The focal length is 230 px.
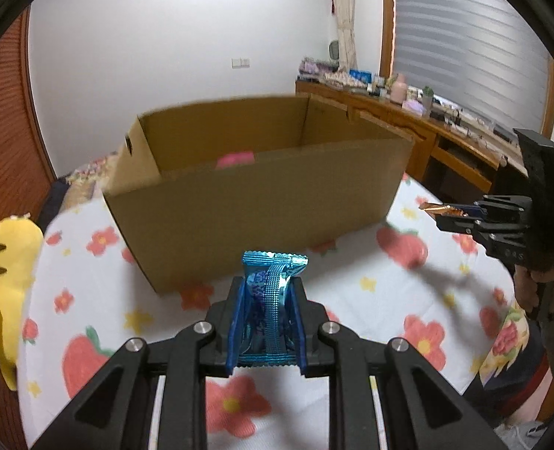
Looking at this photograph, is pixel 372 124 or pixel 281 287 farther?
pixel 372 124

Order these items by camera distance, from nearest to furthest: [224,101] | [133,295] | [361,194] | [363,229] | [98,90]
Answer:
[133,295] → [361,194] → [363,229] → [224,101] → [98,90]

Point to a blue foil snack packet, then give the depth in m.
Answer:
(271, 295), 0.114 m

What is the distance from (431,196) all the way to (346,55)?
1.94 meters

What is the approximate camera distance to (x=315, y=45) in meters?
1.81

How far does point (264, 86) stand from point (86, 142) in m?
1.79

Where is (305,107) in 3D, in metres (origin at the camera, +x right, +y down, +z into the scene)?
(0.054, -0.219, 0.381)

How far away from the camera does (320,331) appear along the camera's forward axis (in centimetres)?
7.7

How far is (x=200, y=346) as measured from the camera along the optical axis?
67mm

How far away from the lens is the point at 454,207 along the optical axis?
19.7cm

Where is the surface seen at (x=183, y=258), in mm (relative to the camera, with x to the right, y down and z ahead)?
(-80, 29, 182)

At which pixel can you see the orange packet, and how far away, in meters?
(434, 207), 0.214 meters

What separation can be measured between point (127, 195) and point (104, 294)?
15.0 cm

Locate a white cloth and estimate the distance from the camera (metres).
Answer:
(345,287), 0.222 metres

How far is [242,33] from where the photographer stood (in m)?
1.47

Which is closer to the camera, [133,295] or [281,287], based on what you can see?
[281,287]

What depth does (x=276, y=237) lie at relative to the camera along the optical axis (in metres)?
0.22

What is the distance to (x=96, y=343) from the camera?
0.15 metres

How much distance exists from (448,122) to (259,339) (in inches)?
71.20

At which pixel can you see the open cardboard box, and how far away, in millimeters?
(256,202), 178 millimeters

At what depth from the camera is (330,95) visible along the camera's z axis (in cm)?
168.1
